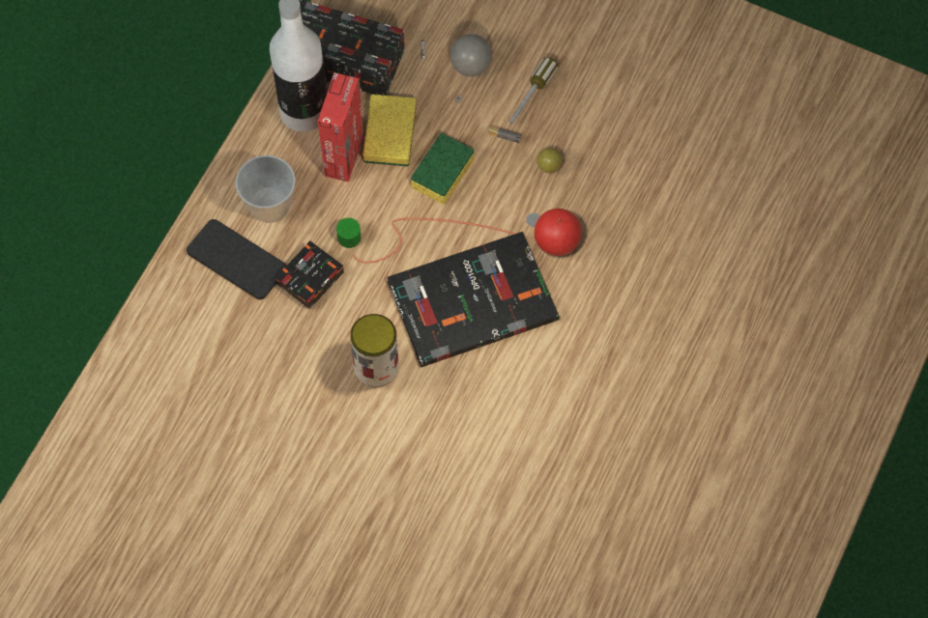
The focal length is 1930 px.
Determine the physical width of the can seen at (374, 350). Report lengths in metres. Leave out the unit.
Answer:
0.06
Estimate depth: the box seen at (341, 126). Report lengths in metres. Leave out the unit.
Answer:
2.81
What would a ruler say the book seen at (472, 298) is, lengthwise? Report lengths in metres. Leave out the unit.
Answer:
0.22
